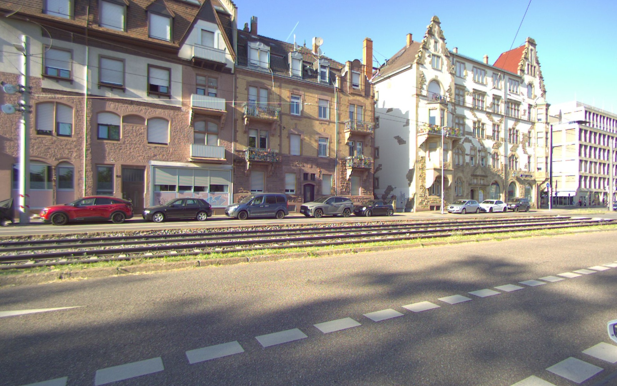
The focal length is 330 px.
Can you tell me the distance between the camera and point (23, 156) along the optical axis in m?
17.2

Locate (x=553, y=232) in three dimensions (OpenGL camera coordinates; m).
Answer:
(9.86, -1.51, -13.16)

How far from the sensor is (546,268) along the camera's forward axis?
22.0ft

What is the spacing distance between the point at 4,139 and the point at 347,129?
25.0m

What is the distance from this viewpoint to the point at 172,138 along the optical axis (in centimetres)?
2405

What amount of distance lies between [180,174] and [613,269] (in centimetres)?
2389

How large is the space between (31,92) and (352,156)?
24.1 m

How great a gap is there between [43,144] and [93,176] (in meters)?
3.17

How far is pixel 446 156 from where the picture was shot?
3765cm

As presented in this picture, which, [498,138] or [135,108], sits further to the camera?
[498,138]

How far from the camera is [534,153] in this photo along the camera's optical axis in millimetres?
49352

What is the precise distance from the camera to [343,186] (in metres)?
31.6

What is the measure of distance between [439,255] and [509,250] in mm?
2321

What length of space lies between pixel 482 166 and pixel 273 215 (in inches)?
1281

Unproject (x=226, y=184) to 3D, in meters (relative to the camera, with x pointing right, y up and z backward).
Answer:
(-6.65, 0.66, -26.28)

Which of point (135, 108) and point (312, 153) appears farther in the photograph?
point (312, 153)

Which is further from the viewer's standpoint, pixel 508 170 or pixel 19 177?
pixel 508 170

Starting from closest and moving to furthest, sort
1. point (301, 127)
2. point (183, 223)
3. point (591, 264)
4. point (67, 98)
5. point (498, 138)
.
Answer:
point (591, 264) < point (183, 223) < point (67, 98) < point (301, 127) < point (498, 138)

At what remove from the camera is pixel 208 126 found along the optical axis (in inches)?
1009

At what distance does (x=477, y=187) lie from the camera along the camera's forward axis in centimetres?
4308

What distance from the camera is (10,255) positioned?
305 inches

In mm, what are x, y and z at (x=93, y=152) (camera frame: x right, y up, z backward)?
(-14348, 2588, -21640)

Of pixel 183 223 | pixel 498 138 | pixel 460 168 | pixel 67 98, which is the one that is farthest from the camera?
pixel 498 138
